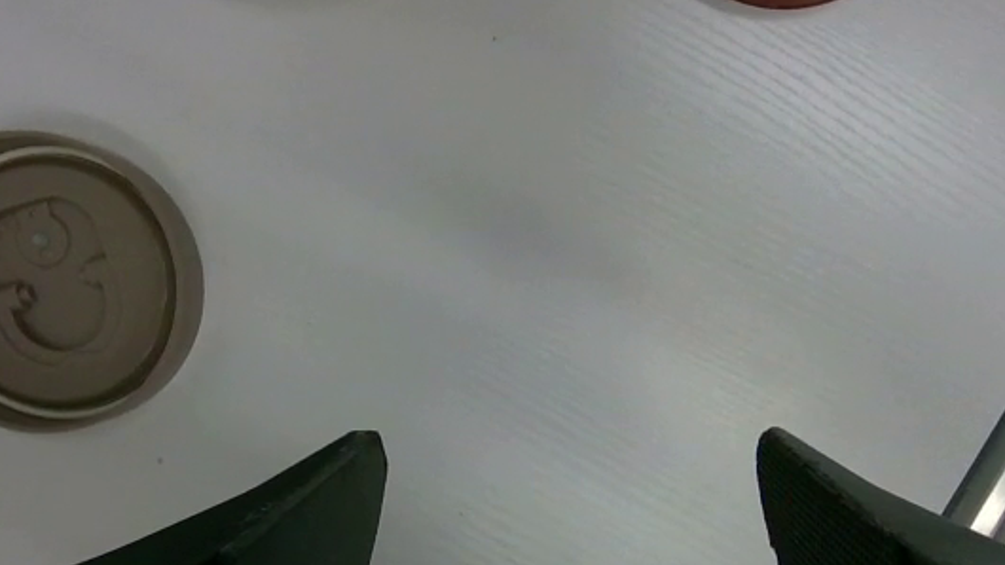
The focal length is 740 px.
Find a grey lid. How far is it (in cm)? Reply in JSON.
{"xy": [71, 258], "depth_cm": 29.4}
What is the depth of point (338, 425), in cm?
30.6
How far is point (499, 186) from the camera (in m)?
0.296
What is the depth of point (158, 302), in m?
0.292
